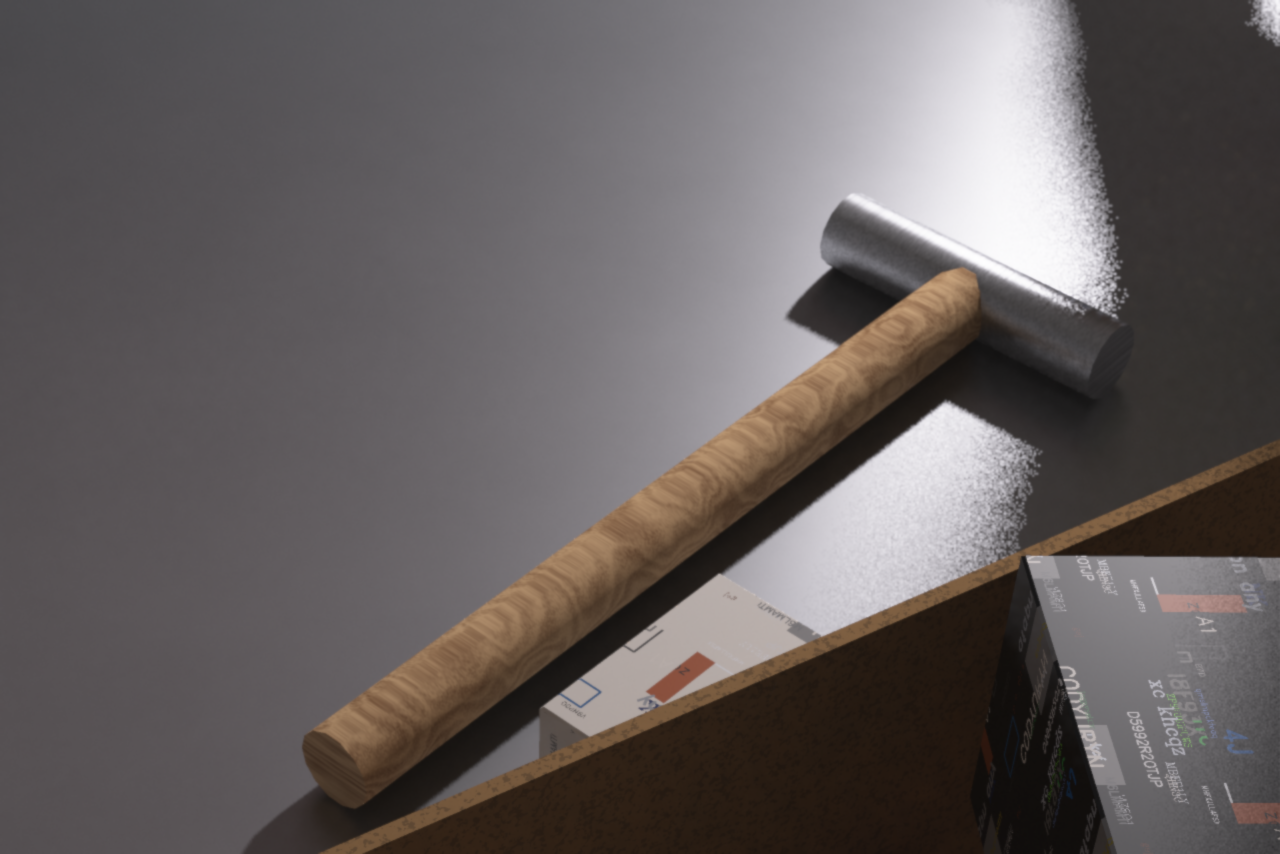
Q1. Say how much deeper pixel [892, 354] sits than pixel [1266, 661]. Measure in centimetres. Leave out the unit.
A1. 29.5

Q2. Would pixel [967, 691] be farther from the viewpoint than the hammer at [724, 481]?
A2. No

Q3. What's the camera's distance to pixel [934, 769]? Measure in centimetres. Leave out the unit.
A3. 73.0

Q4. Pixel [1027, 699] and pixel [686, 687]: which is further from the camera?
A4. pixel [686, 687]

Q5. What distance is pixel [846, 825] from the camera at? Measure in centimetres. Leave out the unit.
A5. 72.2

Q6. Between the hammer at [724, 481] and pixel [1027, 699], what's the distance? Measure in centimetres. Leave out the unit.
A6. 24.0

